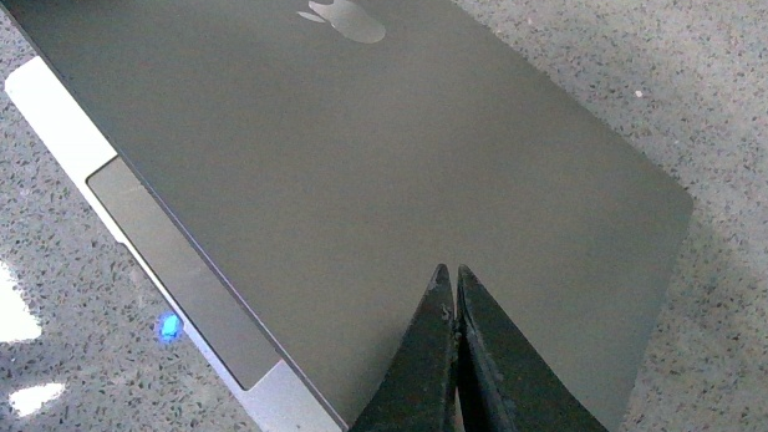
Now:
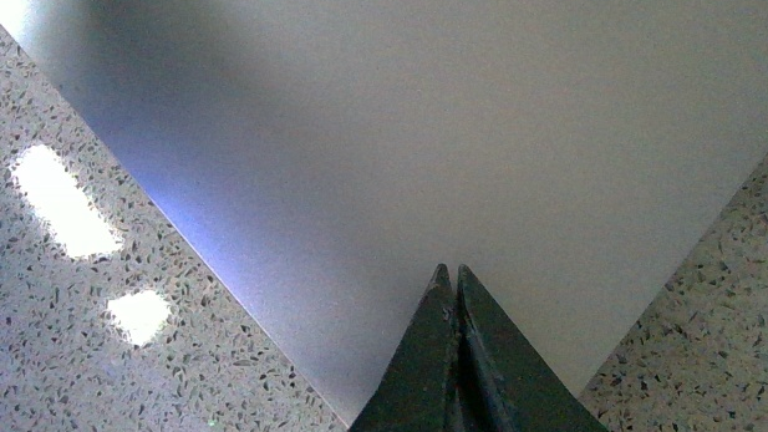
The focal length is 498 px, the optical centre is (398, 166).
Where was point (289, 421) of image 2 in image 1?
out of view
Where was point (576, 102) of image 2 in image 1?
hidden
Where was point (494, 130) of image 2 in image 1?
hidden
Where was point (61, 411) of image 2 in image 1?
out of view
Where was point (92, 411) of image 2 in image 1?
out of view
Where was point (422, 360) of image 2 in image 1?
on the gripper
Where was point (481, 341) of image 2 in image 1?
on the gripper
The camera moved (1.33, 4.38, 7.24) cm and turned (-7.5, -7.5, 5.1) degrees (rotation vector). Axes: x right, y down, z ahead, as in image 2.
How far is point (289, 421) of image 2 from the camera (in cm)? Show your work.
In image 1: out of view, so can't triangulate
Depth ≈ 15.0 cm
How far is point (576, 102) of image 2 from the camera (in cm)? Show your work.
In image 1: hidden, so can't triangulate
Depth ≈ 11.4 cm
